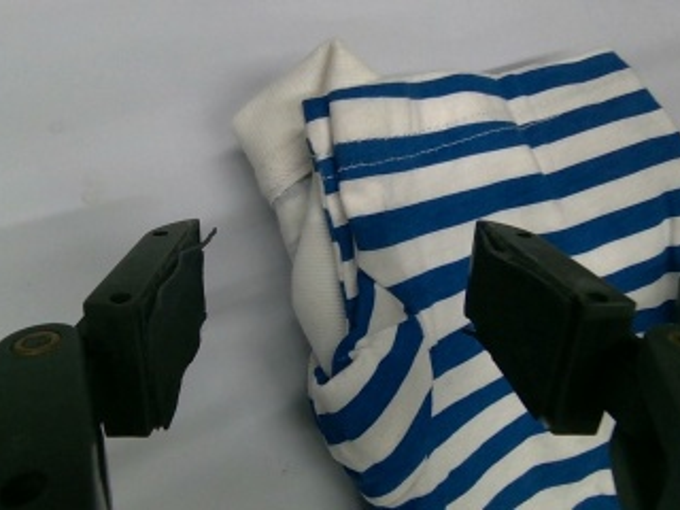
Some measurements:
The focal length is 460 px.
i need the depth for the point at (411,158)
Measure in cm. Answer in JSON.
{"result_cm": 12.6}

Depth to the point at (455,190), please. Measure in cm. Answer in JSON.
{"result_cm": 13.5}

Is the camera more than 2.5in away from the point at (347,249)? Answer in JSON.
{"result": true}

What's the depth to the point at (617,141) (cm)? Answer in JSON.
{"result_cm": 15.8}

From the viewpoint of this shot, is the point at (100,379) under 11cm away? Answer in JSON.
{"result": true}

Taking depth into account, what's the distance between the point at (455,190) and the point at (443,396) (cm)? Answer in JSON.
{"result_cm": 5.8}

